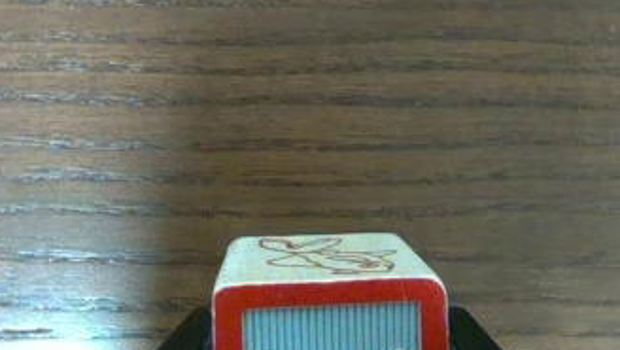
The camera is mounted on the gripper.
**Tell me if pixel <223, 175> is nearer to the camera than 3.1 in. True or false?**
False.

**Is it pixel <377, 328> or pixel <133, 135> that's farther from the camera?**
Given pixel <377, 328> and pixel <133, 135>, the farther one from the lens is pixel <133, 135>.

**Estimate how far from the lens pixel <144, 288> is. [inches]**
Pixel <144, 288> has a depth from the camera of 4.2 in.

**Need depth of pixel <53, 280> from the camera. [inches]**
Looking through the camera, pixel <53, 280> is about 4.2 in away.

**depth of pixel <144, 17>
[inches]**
Pixel <144, 17> is at a depth of 4.1 in.

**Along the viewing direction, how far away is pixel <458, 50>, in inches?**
The distance from the camera to pixel <458, 50> is 4.3 in.

